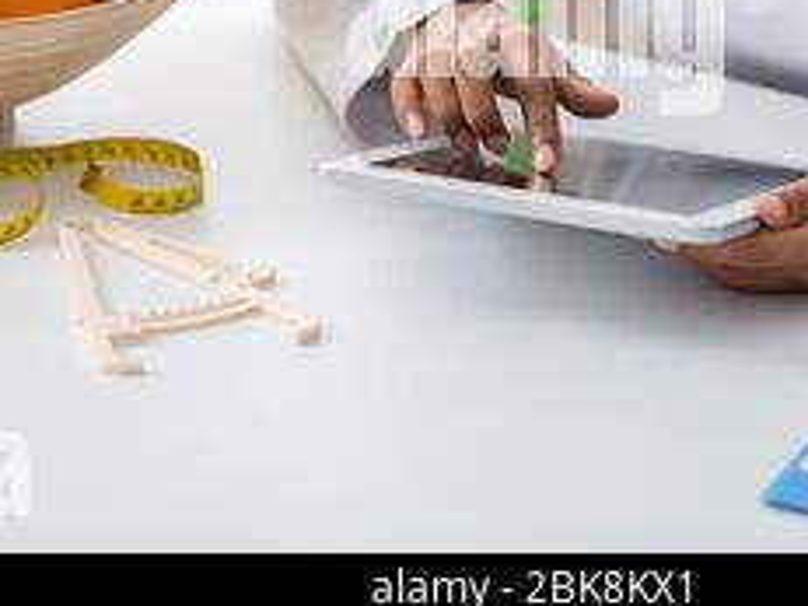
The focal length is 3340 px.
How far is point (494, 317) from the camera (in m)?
1.489
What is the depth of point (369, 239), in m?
1.564
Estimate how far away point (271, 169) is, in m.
1.651
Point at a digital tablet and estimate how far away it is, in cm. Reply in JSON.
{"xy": [582, 187], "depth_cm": 153.6}
